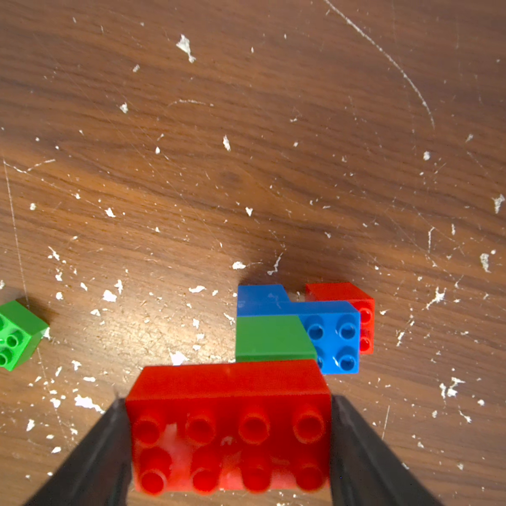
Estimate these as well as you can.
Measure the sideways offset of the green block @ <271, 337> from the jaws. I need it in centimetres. About 2.1 cm right, I think.
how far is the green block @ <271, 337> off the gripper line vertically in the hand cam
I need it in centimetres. Estimate: 0.4 cm up.
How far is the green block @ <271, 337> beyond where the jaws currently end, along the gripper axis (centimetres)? Estimated 3.2 cm.
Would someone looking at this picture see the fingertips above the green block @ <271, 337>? No.
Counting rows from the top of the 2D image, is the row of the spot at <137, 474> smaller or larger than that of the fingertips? The row number is larger for the spot at <137, 474>.
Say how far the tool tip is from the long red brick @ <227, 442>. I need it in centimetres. It measures 1.2 cm.
